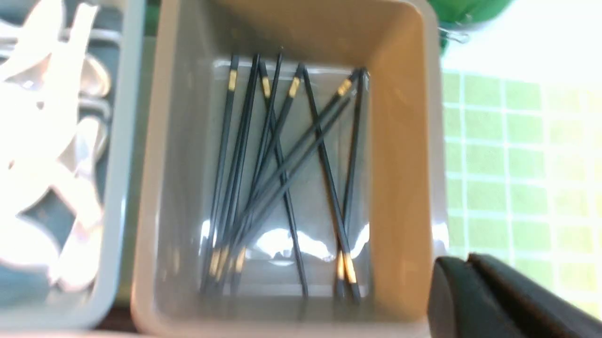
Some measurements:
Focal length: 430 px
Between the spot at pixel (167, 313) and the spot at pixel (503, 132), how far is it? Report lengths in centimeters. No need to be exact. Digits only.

36

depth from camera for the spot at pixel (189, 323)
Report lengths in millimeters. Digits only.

286

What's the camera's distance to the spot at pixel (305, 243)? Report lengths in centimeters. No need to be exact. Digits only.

39

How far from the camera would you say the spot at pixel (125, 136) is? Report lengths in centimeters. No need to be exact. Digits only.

29

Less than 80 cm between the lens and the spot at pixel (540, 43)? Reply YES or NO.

YES

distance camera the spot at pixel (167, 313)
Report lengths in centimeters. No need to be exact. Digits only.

29

